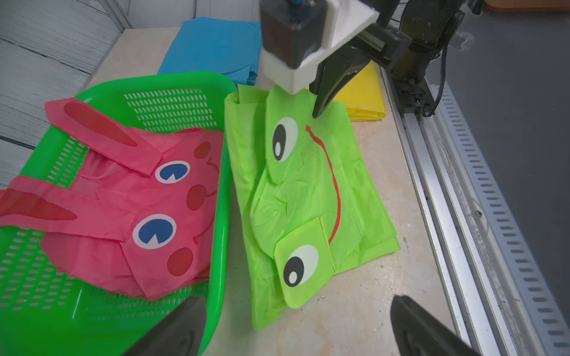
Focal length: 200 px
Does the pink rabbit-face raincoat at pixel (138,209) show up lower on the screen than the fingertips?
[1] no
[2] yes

[1]

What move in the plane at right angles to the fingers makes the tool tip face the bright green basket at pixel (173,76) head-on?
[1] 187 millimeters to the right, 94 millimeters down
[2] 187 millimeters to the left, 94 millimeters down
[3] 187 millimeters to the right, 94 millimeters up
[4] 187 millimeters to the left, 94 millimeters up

[4]

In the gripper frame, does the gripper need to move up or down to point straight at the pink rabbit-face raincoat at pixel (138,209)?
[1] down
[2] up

[1]

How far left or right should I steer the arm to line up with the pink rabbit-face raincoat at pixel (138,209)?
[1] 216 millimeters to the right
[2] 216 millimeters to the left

[2]

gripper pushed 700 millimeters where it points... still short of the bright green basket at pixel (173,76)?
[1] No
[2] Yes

[1]

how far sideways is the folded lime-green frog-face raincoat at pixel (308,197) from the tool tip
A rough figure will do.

19 millimeters to the right.

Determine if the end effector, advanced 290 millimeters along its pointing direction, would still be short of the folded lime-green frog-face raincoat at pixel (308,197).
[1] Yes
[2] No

[2]

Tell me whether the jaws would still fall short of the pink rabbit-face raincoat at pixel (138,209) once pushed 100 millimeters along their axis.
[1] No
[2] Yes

[2]

